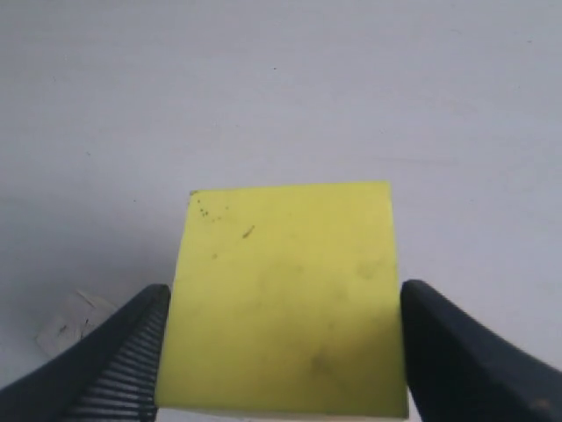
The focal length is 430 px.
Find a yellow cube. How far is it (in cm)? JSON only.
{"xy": [284, 320], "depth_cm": 10.5}
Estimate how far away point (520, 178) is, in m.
0.273
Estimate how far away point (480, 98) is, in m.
0.306
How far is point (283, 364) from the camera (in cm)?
9.9
